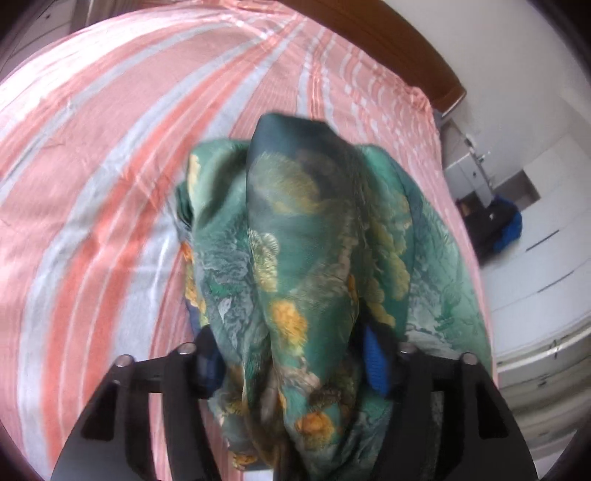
Estimate depth: the garment at x=295, y=229.
I'd say 8.0 cm.
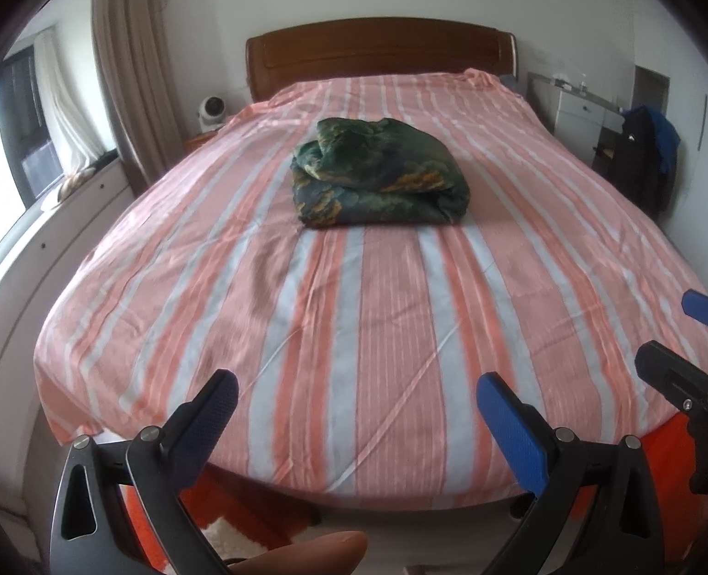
Estimate depth: the dark green patterned garment at x=380, y=175.
I'd say 38.6 cm.
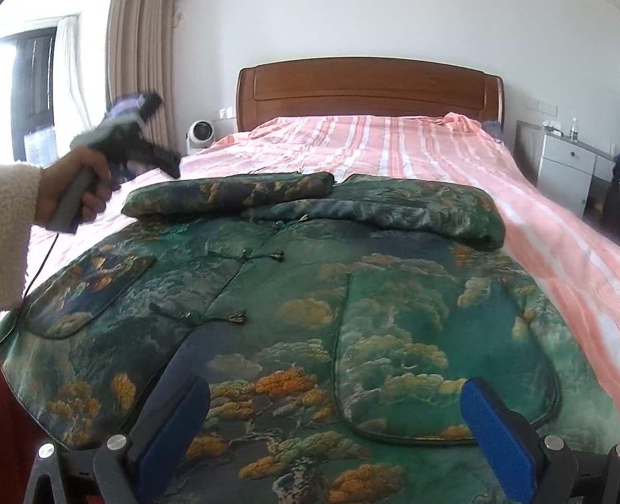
Estimate depth: pixel x=471, y=410.
I'd say 8.4 cm.
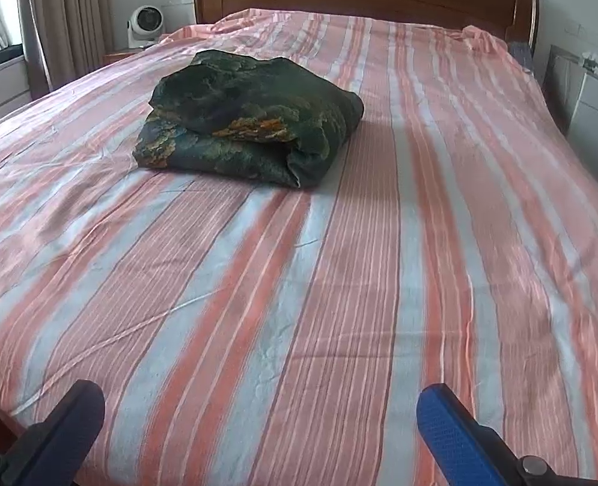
Estimate depth: pixel x=339, y=442.
I'd say 21.8 cm.
